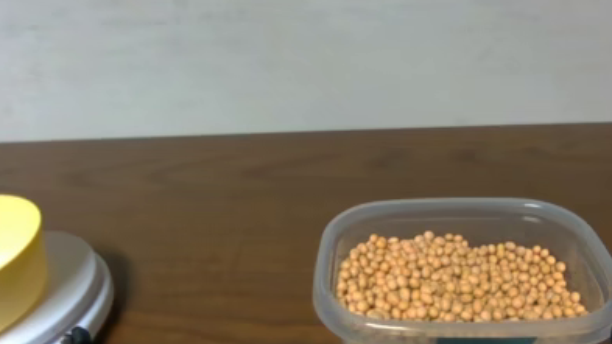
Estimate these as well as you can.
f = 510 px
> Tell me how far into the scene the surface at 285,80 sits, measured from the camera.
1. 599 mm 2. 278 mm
1
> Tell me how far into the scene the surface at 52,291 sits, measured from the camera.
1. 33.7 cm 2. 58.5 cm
1
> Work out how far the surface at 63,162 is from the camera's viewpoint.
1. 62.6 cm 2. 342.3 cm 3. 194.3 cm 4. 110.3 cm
1
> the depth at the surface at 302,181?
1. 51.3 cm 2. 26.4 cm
1
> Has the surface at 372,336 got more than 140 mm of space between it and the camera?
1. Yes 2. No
1
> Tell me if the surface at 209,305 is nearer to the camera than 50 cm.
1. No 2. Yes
2
